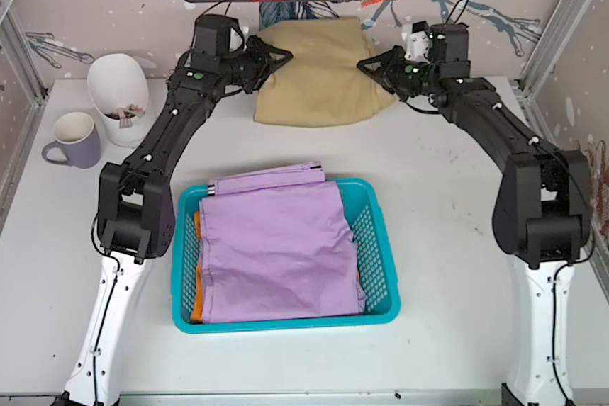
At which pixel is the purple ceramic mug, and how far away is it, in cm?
(75, 133), 106.8 cm
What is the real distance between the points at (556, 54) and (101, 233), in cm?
105.6
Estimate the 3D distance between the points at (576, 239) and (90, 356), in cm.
62.5
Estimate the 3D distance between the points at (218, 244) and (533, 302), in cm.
48.0
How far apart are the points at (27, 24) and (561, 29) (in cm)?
118.5
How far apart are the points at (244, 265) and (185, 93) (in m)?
0.307
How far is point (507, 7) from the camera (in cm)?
114.8
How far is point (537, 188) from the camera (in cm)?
61.3
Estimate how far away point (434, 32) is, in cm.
85.3
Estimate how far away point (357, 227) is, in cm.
94.3
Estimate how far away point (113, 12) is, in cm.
113.7
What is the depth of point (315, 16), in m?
1.160
